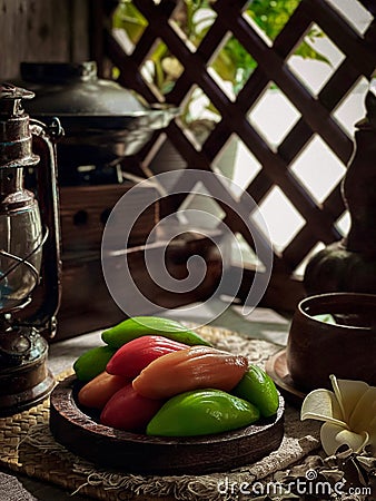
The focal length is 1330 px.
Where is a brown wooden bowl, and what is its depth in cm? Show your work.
Pixel: (157, 448)
Edge pixels: (50, 428), (277, 448)
Size in the image = √((277 − 50)² + (448 − 428)²) = 228 px
Real size ≈ 18.5 cm
Depth = focal length × real size ÷ size in the image = 1330 × 18.5 ÷ 228 = 107.9 cm
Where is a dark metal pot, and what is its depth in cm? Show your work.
Pixel: (91, 113)
Edge pixels: (21, 77), (148, 139)
Size in the image = √((148 − 21)² + (139 − 77)²) = 141 px
Real size ≈ 16.0 cm
Depth = focal length × real size ÷ size in the image = 1330 × 16.0 ÷ 141 = 150.9 cm
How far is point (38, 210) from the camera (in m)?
1.251
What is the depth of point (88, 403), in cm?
114.5
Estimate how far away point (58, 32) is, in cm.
183.1
